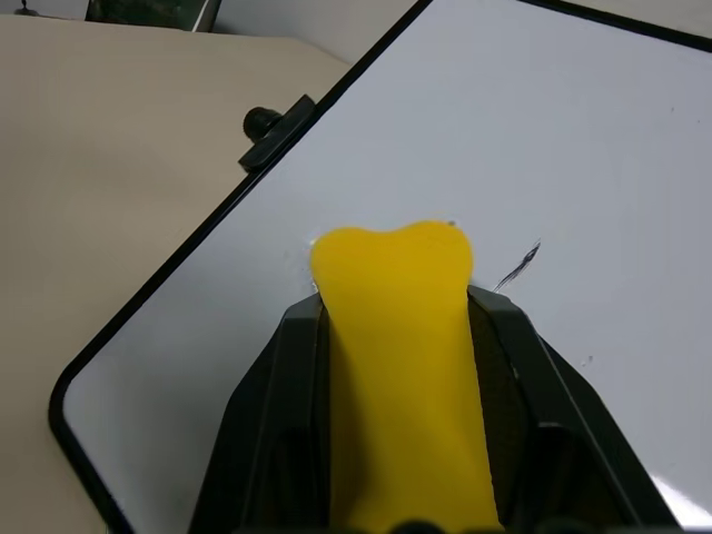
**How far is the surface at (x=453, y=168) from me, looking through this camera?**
12 centimetres

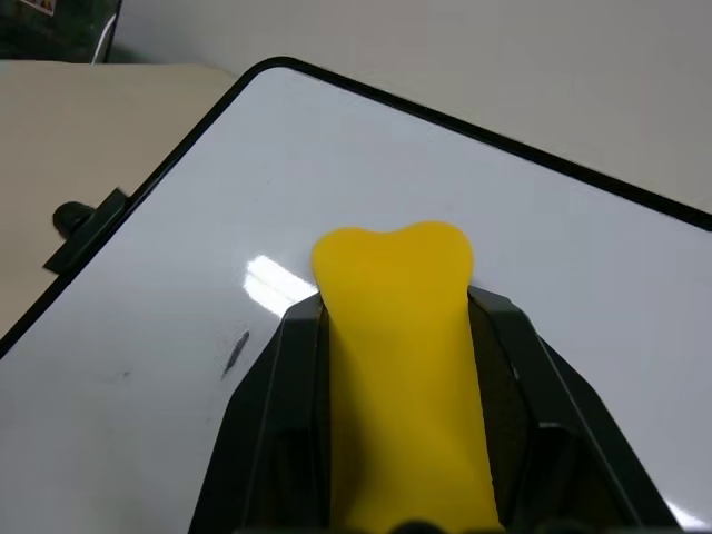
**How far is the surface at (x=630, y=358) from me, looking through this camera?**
10 centimetres

